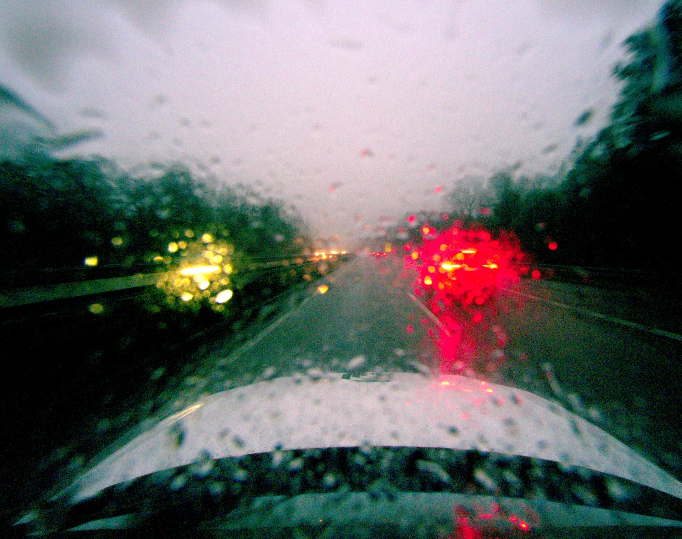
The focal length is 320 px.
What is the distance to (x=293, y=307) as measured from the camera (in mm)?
9020

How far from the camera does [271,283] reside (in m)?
14.1

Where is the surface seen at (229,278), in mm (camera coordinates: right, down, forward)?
(-3378, 265, 10189)

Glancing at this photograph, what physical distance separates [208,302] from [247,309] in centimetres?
102

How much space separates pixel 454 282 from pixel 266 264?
26.9 feet

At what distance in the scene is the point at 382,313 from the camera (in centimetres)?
818

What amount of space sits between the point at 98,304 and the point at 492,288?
334 inches

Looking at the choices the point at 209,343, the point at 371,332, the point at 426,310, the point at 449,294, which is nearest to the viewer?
the point at 209,343

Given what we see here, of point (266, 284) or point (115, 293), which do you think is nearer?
point (115, 293)

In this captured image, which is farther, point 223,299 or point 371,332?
point 223,299

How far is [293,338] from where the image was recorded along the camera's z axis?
19.6ft

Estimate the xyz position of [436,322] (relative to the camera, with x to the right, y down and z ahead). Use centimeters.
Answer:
(208, 112, 690)

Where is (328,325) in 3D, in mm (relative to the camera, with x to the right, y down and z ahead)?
(-236, 1150, 6825)

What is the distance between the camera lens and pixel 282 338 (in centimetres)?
602

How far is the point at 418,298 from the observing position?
1008cm

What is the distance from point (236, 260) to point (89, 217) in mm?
39434

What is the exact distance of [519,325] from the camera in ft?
20.0

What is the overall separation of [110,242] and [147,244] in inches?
260

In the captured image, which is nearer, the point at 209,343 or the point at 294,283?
the point at 209,343

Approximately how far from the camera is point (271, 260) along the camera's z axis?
1386 centimetres

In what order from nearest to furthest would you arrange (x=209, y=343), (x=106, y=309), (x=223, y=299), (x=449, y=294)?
(x=106, y=309) < (x=209, y=343) < (x=449, y=294) < (x=223, y=299)

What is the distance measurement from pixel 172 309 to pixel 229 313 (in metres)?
1.42

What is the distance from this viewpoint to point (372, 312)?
816cm
